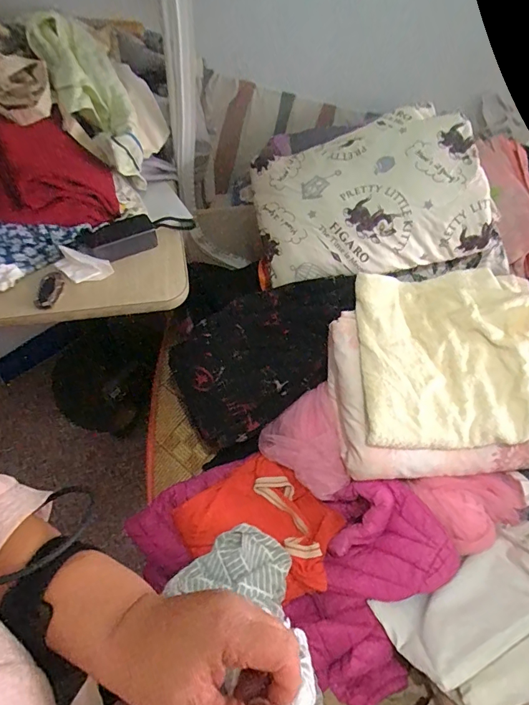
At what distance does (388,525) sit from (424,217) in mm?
562

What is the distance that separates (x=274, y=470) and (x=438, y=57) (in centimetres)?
116.7

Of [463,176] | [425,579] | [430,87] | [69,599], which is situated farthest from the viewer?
[430,87]

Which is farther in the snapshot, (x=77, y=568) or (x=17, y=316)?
(x=17, y=316)

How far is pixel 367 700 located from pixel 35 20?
4.395 feet

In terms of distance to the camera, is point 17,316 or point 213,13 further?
point 213,13

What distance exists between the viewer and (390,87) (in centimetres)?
116.2

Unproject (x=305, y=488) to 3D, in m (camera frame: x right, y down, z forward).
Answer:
(0.079, 0.260, 0.798)

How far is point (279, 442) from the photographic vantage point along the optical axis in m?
0.82

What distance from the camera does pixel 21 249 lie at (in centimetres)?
76.7

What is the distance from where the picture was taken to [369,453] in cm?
72.1

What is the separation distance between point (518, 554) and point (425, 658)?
0.23 metres

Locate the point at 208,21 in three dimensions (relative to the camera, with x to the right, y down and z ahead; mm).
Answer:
(-115, -682, 859)

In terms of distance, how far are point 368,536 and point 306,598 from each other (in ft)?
0.52

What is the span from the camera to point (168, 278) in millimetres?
807

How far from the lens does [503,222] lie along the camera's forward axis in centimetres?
85.9

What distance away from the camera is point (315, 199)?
2.733 feet

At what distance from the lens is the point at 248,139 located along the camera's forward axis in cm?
120.8

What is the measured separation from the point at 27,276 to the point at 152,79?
1.635 ft

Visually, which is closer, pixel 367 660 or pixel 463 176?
pixel 367 660

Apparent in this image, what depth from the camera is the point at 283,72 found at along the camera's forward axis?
3.508 feet

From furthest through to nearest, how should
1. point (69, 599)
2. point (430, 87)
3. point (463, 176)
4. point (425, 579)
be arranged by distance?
point (430, 87) > point (463, 176) > point (425, 579) > point (69, 599)

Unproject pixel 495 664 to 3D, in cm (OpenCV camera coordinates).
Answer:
(31.6, 42.6, 57.0)
